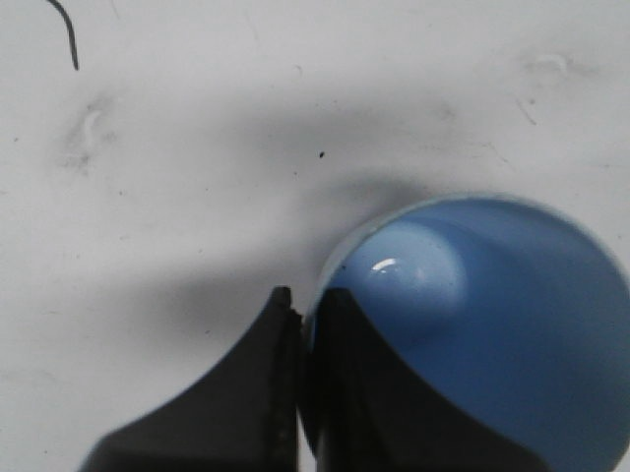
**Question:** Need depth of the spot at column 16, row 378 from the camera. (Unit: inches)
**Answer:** 7.2

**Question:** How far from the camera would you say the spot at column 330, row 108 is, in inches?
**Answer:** 7.1

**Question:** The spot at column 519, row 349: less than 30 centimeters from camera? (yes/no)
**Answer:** yes

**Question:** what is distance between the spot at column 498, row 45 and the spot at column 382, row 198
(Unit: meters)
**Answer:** 0.071

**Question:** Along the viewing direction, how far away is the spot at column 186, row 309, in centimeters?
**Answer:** 18.2

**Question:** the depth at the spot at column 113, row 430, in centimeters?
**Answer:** 18.5

